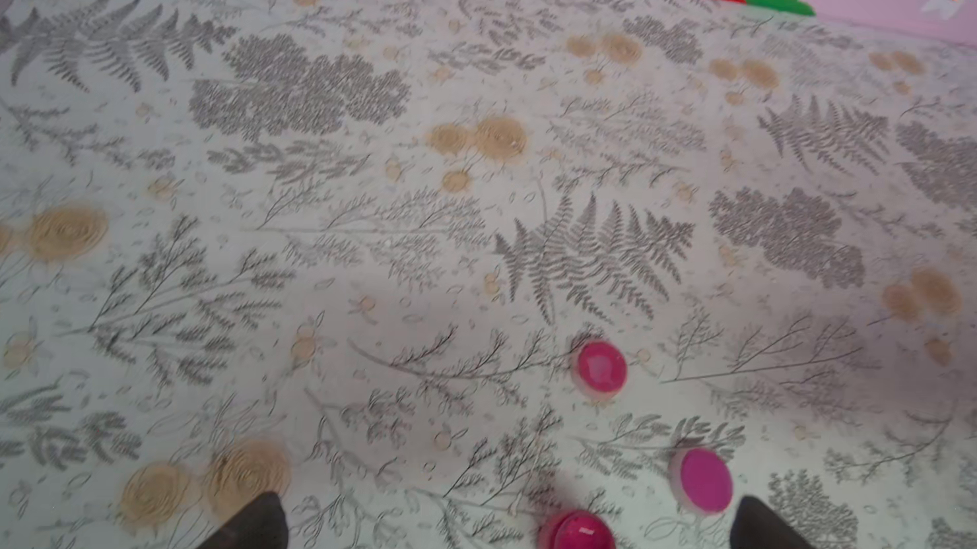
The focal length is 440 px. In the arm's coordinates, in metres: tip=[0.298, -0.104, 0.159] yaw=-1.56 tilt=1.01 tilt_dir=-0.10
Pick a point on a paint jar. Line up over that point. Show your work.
Paint jar: pixel (573, 541)
Spot straight below the gripper: (470, 526)
Gap right in the image: about 0.045 m
Gap up in the image: about -0.006 m
Image right, in the arm's axes = (cos(yaw), sin(yaw)) = (cos(-1.56), sin(-1.56)) = (0.011, -1.000)
Image up, in the arm's axes = (-sin(yaw), cos(yaw)) = (1.000, 0.011)
Move = gap right * image right + gap up * image up = 0.045 * (0.011, -1.000) + (-0.006) * (1.000, 0.011) = (-0.006, -0.045) m
Goal = tip + move = (0.298, -0.104) + (-0.006, -0.045) = (0.292, -0.149) m
Distance to move = sqrt((-0.006)^2 + (-0.045)^2) = 0.045 m
Lined up before moving (within 0.02 m)? 0.045 >= 0.02, so no
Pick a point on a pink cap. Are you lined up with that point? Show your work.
Pink cap: pixel (701, 472)
Spot straight below the gripper: (470, 526)
Gap right in the image: about 0.123 m
Gap up in the image: about 0.024 m
Image right, in the arm's axes = (cos(yaw), sin(yaw)) = (cos(-1.56), sin(-1.56)) = (0.011, -1.000)
Image up, in the arm's axes = (-sin(yaw), cos(yaw)) = (1.000, 0.011)
Move = gap right * image right + gap up * image up = 0.123 * (0.011, -1.000) + 0.024 * (1.000, 0.011) = (0.025, -0.123) m
Goal = tip + move = (0.298, -0.104) + (0.025, -0.123) = (0.323, -0.227) m
Distance to move = sqrt(0.025^2 + (-0.123)^2) = 0.126 m
Lined up (within 0.02 m)? 0.126 >= 0.02, so no
